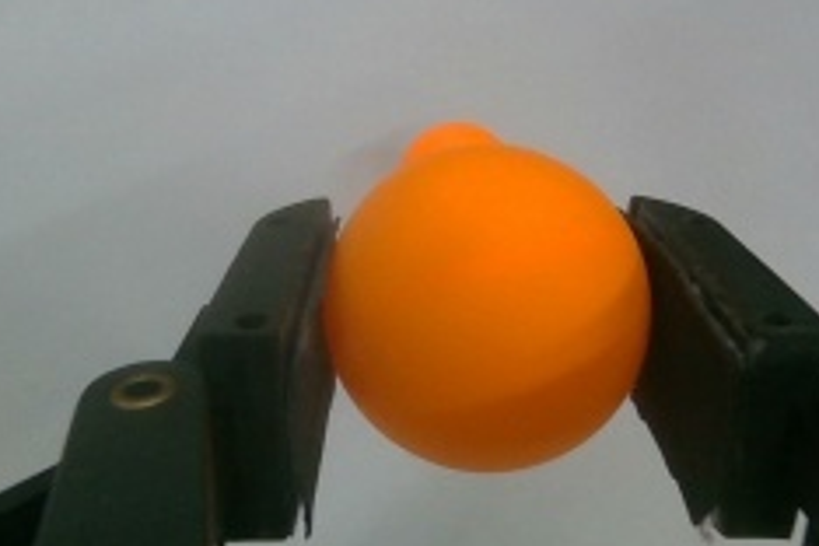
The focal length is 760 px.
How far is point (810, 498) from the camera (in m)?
0.067
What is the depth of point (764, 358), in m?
0.064
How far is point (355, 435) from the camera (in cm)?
22.0
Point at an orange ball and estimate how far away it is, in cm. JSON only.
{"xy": [484, 299], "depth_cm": 7.0}
